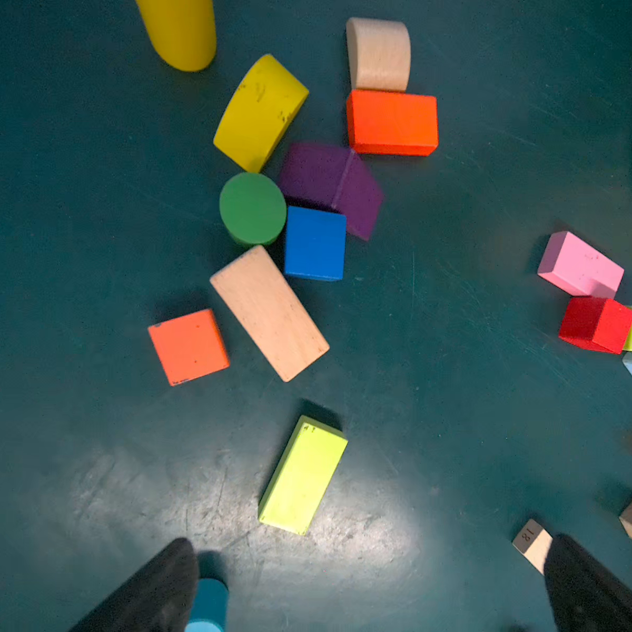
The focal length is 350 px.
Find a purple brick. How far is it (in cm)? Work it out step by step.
Location: (325, 178)
Edge pixels: (285, 158), (380, 205)
Apparent size = sqrt((380 - 285)^2 + (205 - 158)^2) = 106 px
Real size: about 5.7 cm
Depth = focal length * real size / apparent size = 350 * 5.7 / 106 = 18.8 cm
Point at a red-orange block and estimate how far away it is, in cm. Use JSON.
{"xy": [185, 338], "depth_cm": 17.7}
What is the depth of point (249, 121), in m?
0.174
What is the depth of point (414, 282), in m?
0.226
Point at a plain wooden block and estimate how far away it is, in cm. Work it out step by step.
Location: (252, 286)
Edge pixels: (247, 331), (295, 296)
Apparent size = sqrt((295 - 247)^2 + (331 - 296)^2) = 59 px
Real size: about 2.8 cm
Depth = focal length * real size / apparent size = 350 * 2.8 / 59 = 16.6 cm
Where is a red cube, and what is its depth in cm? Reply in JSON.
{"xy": [595, 321], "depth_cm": 23.7}
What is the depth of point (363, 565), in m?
0.242
